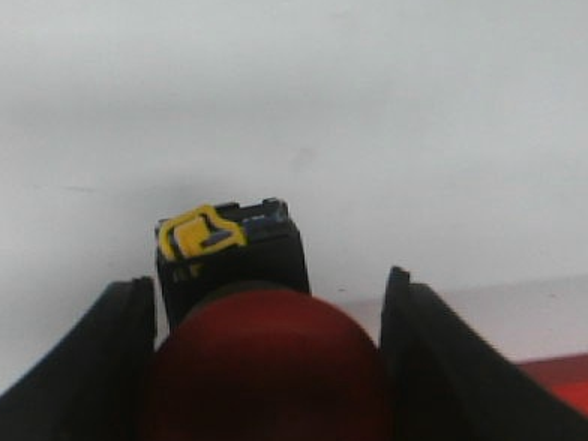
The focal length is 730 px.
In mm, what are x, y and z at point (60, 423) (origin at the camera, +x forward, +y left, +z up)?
(77, 24, -21)

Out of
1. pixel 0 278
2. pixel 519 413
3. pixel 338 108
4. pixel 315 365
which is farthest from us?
pixel 338 108

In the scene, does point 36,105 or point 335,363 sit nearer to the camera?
point 335,363

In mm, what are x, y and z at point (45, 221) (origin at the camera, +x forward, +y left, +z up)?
(252, 86, 0)

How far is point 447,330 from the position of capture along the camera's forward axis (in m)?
0.103

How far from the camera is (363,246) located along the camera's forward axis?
28.2 centimetres

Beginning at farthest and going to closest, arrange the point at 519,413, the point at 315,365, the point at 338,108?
the point at 338,108 > the point at 315,365 > the point at 519,413

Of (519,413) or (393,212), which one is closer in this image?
(519,413)

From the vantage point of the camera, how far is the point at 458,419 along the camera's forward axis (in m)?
0.086

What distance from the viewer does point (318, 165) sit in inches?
10.89

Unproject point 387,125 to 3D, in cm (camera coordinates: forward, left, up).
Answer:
(28.3, -3.6, 3.7)

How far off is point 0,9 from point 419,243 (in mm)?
174

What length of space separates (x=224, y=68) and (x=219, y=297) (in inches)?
6.58

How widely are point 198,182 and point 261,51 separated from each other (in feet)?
0.177

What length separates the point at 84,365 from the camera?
9.1 cm

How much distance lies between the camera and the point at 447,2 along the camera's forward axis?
28.7 centimetres

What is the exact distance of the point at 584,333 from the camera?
305mm

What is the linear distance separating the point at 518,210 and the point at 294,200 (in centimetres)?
9.2

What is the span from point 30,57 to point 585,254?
0.227 m

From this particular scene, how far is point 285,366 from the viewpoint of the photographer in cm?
10.2

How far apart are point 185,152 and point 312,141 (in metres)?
0.048

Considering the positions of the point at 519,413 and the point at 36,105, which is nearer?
the point at 519,413

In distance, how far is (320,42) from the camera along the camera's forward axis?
27.5 centimetres
